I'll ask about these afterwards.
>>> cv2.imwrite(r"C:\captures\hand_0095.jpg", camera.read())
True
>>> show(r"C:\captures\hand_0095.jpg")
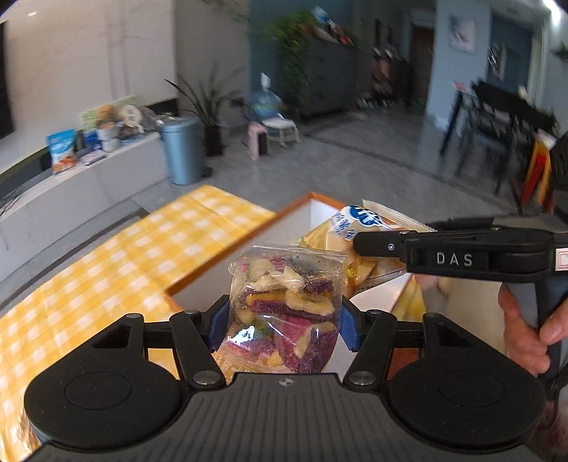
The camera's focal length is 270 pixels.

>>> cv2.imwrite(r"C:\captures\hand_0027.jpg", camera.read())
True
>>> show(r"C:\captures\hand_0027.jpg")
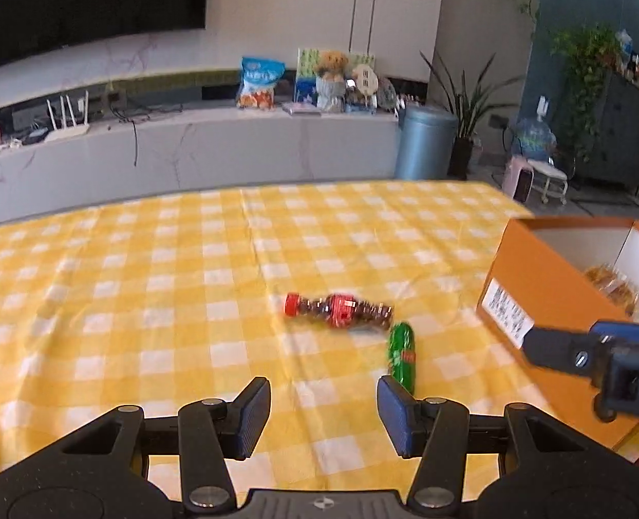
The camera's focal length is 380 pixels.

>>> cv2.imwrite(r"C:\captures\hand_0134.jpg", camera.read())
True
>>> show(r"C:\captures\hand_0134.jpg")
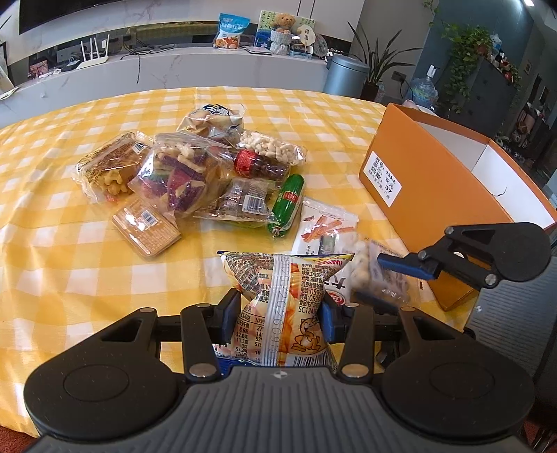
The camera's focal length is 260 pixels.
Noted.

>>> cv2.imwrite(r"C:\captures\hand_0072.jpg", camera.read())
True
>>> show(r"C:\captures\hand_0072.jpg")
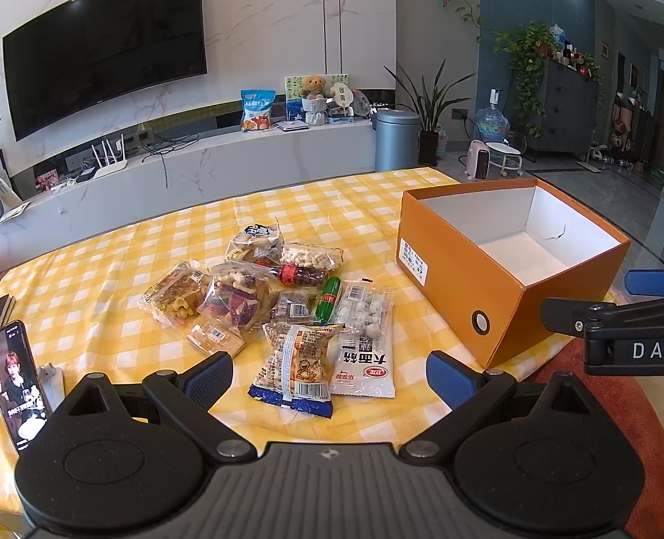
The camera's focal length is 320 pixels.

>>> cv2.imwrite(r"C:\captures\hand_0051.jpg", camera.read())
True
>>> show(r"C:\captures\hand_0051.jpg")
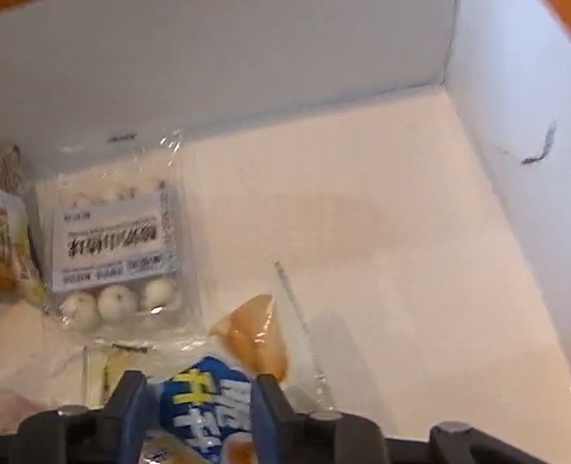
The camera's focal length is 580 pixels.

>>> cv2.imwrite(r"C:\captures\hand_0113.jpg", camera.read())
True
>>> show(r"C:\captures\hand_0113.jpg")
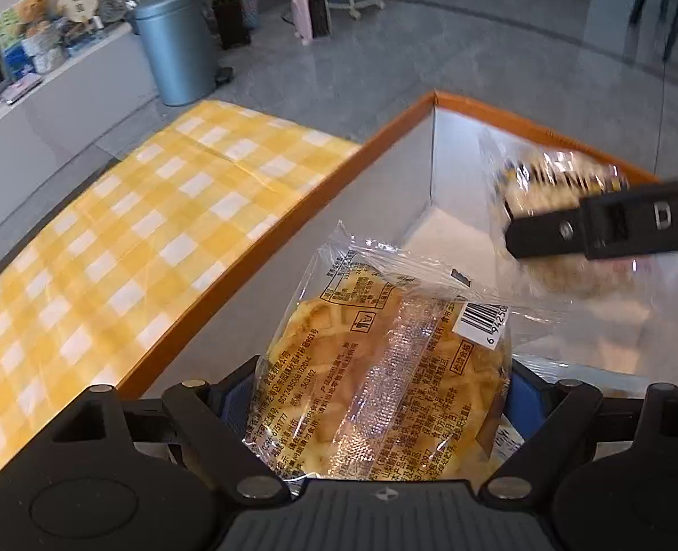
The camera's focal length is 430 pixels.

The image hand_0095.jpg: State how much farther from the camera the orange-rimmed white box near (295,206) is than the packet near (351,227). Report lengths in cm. 22.2 centimeters.
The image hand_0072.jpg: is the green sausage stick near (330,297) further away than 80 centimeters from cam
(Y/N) N.
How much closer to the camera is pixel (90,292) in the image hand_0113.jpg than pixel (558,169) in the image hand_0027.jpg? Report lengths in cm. 165.4 centimeters.
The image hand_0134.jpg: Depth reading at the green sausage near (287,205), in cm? 24.1 centimeters.
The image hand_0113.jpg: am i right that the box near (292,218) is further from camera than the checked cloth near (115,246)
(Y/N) N.
